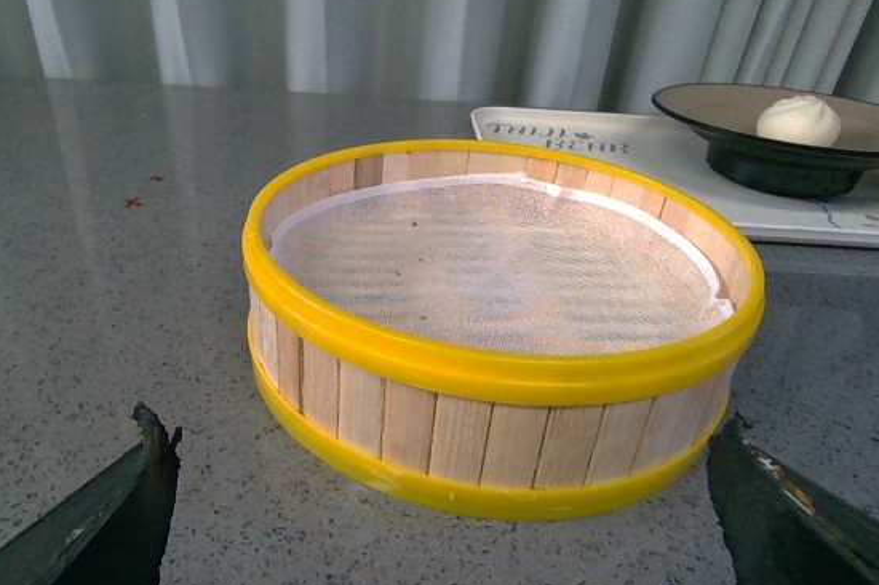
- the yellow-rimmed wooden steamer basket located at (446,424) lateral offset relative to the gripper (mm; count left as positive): -13
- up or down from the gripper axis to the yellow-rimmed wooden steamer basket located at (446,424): down
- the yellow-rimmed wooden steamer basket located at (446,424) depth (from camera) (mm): 204
